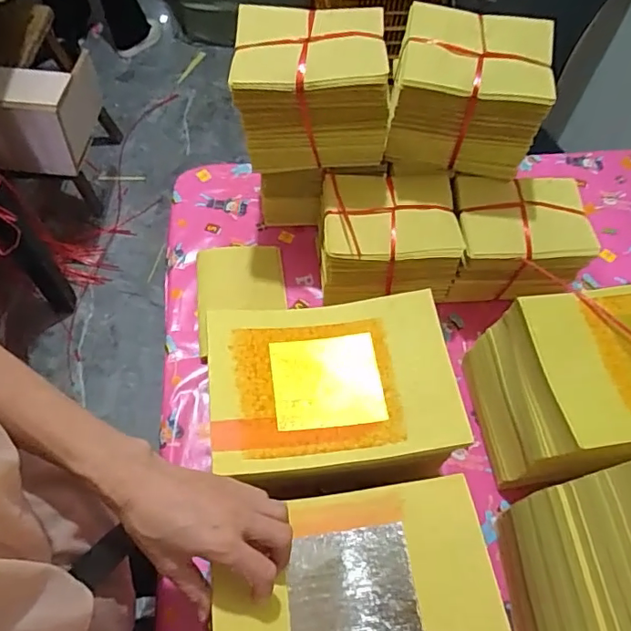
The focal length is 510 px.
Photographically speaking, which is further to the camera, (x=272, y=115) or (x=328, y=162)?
(x=328, y=162)

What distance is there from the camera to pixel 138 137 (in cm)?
185.1

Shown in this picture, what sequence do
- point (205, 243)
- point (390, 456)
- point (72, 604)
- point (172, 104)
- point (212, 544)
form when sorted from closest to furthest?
point (72, 604) → point (212, 544) → point (390, 456) → point (205, 243) → point (172, 104)

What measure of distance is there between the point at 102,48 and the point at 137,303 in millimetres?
1247

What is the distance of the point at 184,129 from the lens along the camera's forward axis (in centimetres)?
188.7

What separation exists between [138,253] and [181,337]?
1.043 m

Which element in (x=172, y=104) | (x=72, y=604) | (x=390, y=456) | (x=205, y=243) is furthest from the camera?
(x=172, y=104)

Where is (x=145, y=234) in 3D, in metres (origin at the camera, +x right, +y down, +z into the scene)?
(-0.538, -0.256, 1.629)

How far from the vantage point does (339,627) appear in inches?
16.34

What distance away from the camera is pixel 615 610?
1.237 feet

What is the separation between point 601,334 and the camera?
0.520 metres

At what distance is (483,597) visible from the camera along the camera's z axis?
0.413 m

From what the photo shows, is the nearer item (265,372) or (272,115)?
(265,372)

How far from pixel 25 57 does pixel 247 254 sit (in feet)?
3.733

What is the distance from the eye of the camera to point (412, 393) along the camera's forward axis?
479 mm

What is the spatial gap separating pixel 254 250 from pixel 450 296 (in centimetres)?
27.5

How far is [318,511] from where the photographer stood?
459 mm

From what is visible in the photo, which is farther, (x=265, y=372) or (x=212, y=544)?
(x=265, y=372)

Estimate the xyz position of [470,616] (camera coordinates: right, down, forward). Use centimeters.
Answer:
(12.4, 24.0, 40.9)

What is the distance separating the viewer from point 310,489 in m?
0.469

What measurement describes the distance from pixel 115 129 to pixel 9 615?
1.794 m

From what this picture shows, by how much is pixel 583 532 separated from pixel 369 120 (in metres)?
0.441

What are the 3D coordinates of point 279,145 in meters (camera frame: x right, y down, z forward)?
(-0.042, -0.197, 0.597)
